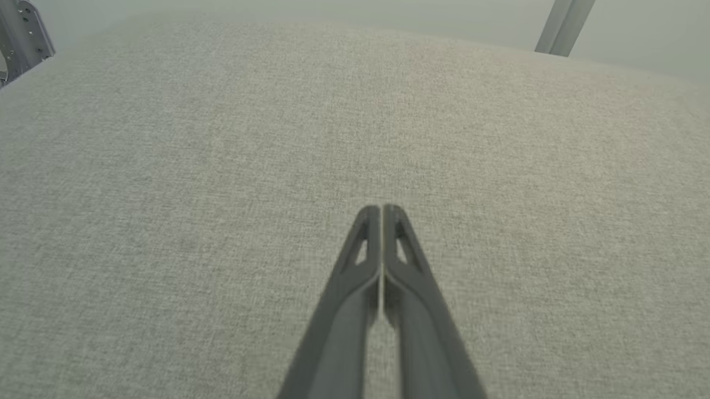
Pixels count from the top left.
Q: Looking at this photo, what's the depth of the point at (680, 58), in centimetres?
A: 67.3cm.
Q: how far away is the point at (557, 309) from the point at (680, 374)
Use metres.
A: 0.057m.
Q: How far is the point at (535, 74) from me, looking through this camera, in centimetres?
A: 34.0cm.
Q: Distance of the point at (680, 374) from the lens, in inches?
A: 5.9in.
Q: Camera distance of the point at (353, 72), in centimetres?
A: 30.3cm.
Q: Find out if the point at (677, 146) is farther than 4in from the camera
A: Yes.
